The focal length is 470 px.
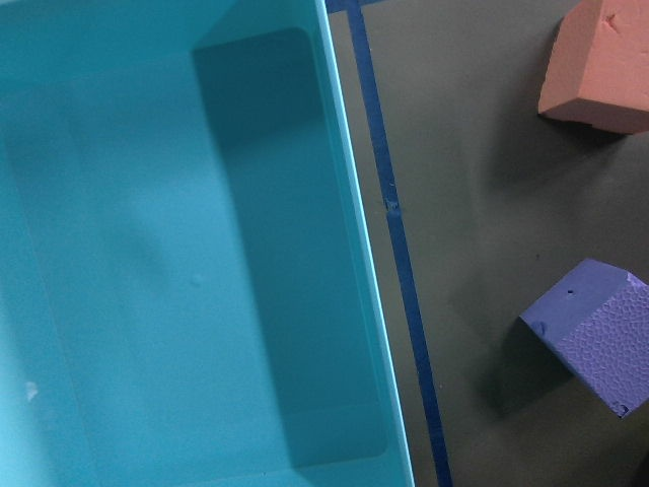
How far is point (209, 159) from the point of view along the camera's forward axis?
0.317 meters

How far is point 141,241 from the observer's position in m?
0.327

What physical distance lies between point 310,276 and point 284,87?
126mm

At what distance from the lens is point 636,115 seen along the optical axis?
0.891 feet

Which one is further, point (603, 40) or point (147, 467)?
point (147, 467)

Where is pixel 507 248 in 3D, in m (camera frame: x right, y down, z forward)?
(0.122, 0.001, 0.316)

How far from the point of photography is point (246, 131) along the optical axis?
0.313 m

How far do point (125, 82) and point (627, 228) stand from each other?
346 mm

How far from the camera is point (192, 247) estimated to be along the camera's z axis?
0.325 meters

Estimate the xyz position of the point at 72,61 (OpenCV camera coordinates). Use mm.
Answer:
(-157, -115, 292)

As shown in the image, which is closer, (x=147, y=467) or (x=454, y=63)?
(x=454, y=63)

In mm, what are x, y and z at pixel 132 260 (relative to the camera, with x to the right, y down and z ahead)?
(-134, 10, 328)

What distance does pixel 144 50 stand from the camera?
0.297m

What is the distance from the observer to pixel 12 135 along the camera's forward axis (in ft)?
1.051

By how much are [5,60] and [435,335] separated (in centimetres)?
31.8

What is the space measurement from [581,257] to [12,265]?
1.251ft

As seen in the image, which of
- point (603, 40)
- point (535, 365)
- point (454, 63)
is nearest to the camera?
point (603, 40)

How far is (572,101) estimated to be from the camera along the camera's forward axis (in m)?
0.273

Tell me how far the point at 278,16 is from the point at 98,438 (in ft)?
1.052

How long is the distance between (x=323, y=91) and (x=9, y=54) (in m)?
0.181

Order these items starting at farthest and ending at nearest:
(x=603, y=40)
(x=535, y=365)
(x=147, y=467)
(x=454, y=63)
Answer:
(x=147, y=467)
(x=535, y=365)
(x=454, y=63)
(x=603, y=40)

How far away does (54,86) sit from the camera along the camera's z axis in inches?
12.42

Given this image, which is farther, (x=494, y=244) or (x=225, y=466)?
(x=225, y=466)
